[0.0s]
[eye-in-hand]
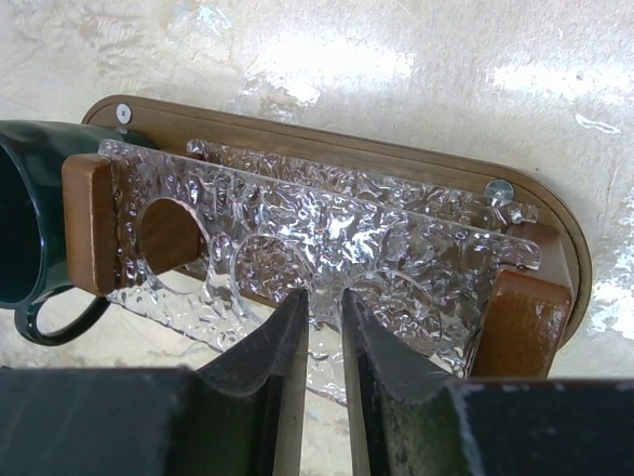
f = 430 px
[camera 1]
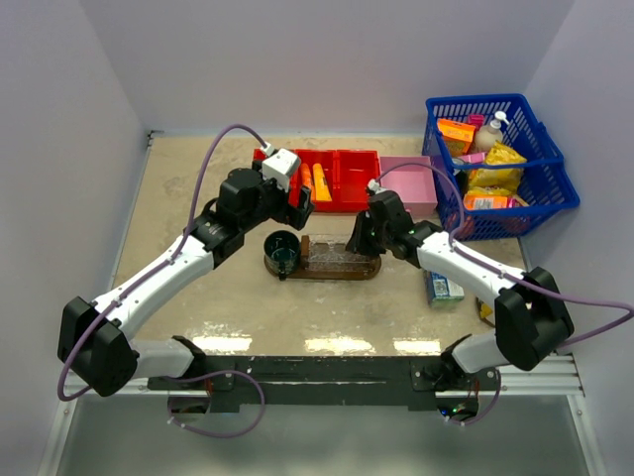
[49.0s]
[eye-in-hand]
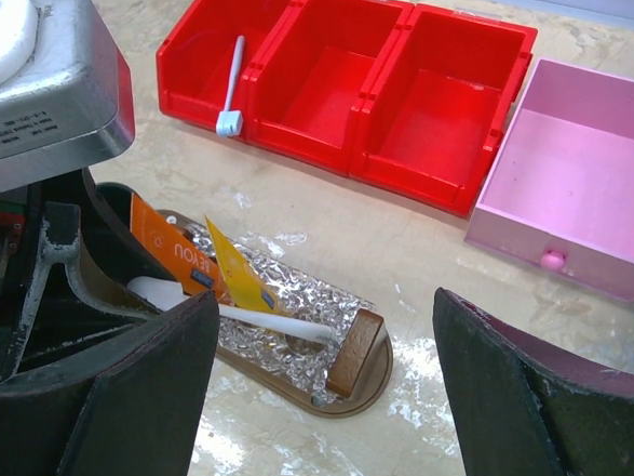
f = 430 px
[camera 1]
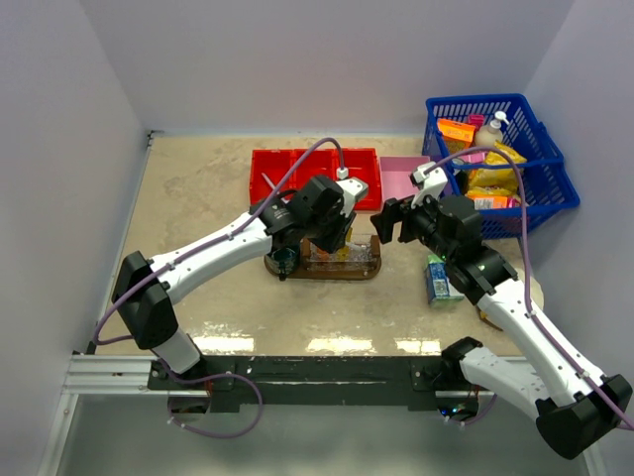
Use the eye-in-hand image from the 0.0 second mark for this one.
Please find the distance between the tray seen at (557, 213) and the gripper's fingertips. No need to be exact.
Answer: 102 millimetres.
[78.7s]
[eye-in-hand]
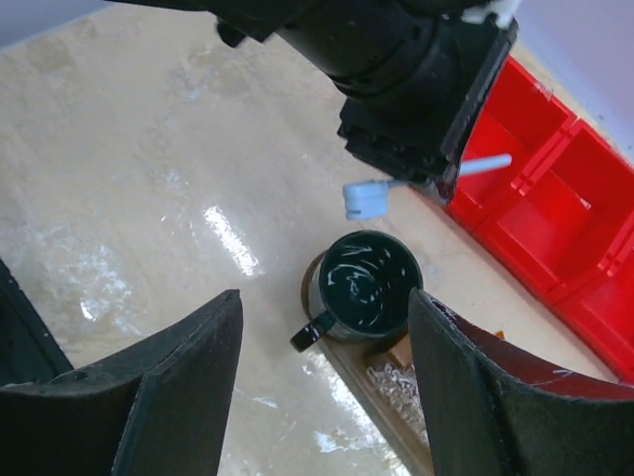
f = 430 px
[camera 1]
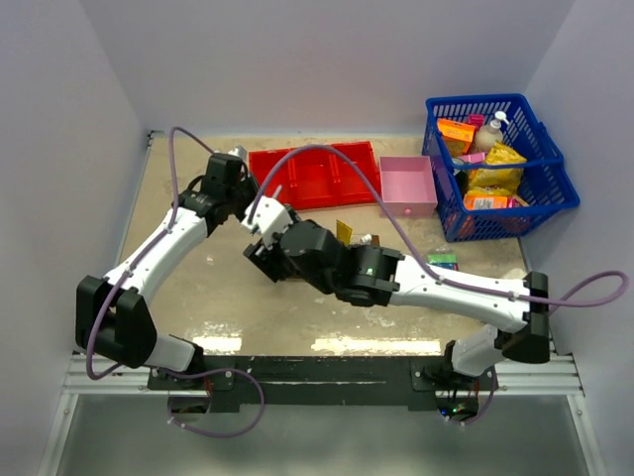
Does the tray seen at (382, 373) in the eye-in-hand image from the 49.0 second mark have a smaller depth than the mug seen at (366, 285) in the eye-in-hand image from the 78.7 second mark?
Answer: Yes.
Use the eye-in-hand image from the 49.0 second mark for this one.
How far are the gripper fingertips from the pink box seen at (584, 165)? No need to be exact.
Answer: 379 millimetres.
